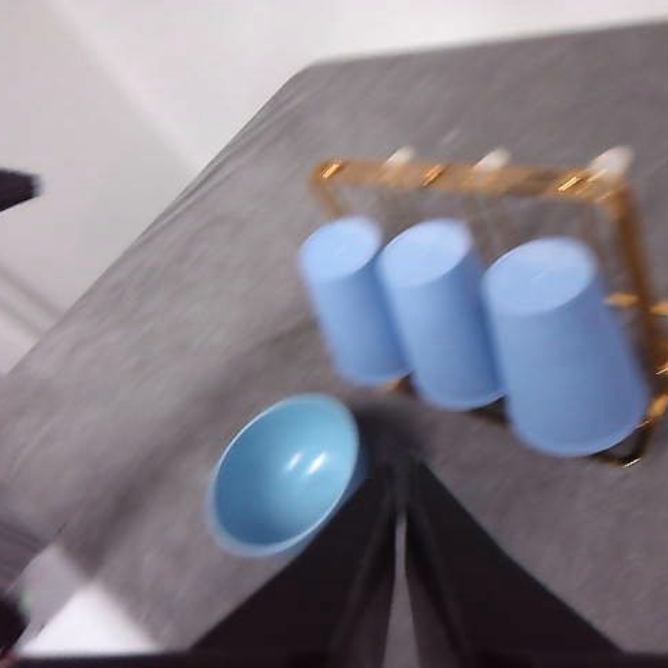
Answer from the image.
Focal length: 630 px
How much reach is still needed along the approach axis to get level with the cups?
7.5 in
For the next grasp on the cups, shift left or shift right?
right
